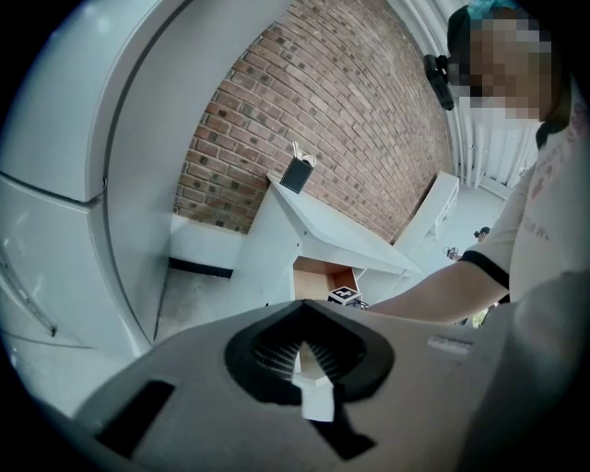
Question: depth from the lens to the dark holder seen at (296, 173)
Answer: Approx. 50 centimeters.

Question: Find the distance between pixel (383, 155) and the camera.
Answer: Approx. 89 centimeters.

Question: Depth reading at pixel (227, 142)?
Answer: Approx. 53 centimeters.

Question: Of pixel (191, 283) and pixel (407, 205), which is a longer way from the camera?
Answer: Pixel (407, 205).

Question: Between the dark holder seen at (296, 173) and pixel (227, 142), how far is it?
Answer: Approx. 38 centimeters.

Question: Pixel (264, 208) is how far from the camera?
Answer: Approx. 60 centimeters.

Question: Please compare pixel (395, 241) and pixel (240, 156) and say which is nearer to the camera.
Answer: Pixel (240, 156).

